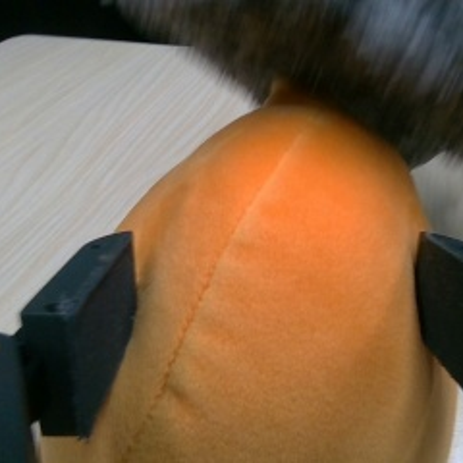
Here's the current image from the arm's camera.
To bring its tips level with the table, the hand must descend 8.9 centimeters.
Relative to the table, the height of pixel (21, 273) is 0.0 centimeters.
